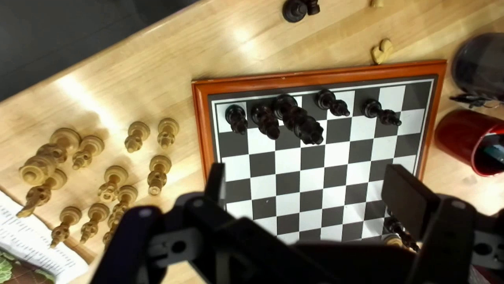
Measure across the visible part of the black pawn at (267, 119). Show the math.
Real size: about 2.3 cm
Edges: (258, 127), (274, 115)
Apparent size = sqrt((274 - 258)^2 + (127 - 115)^2) = 20 px
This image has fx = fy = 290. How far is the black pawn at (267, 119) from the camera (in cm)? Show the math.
Distance = focal length * real size / apparent size = 290 * 2.3 / 20 = 33.4 cm
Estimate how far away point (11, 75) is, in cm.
126.9
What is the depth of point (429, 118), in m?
0.454
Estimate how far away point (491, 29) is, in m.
0.438
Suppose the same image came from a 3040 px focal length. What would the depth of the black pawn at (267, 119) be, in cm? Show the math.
Distance = focal length * real size / apparent size = 3040 * 2.3 / 20 = 349.6 cm
